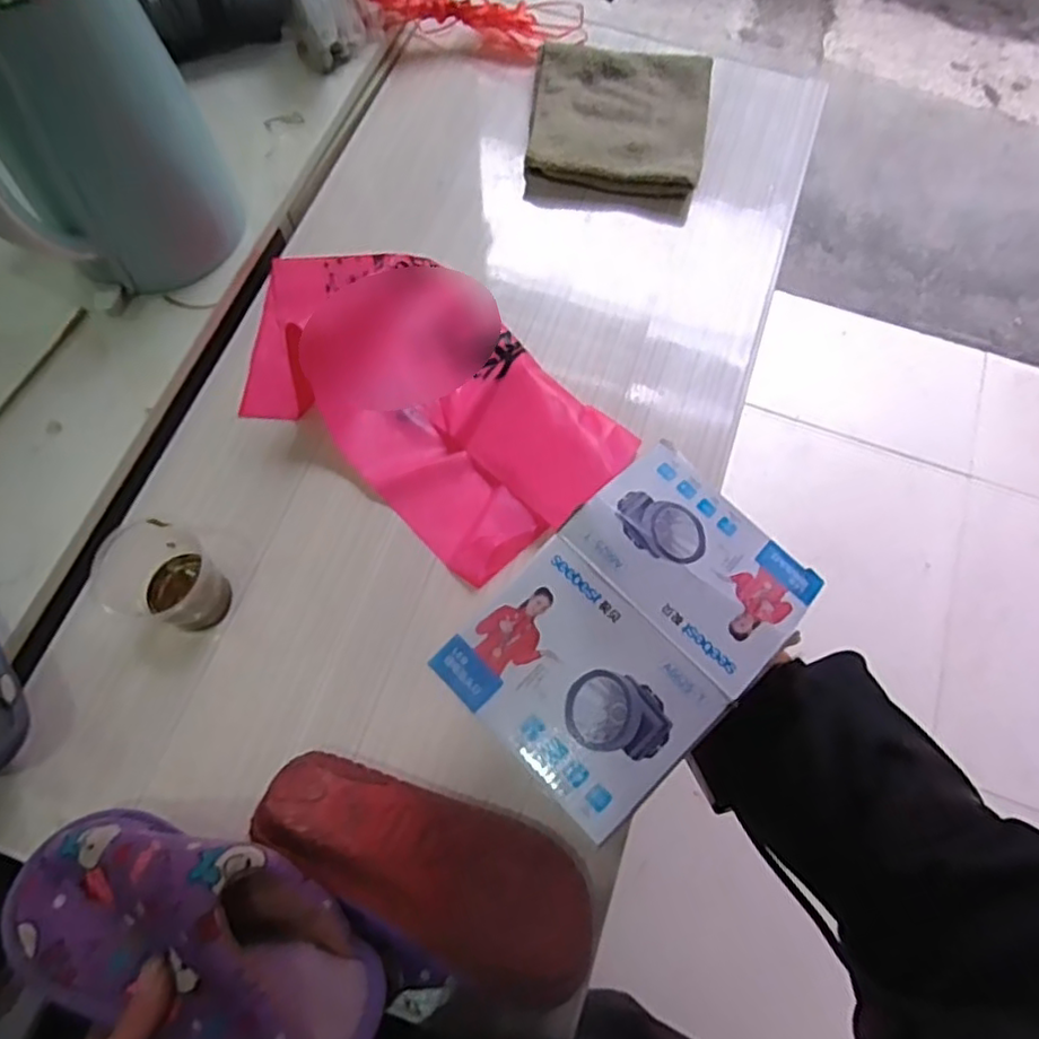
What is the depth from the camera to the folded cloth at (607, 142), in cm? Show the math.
Edge pixels: (529, 119), (705, 142)
Actual size parallel to the image plane ≈ 17.1 cm
Apparent size = √((705 - 529)² + (142 - 119)²) = 177 px
Focal length ≈ 720 px
Distance from the camera = focal length · actual size / apparent size = 720 · 17.1 / 177 = 69.6 cm
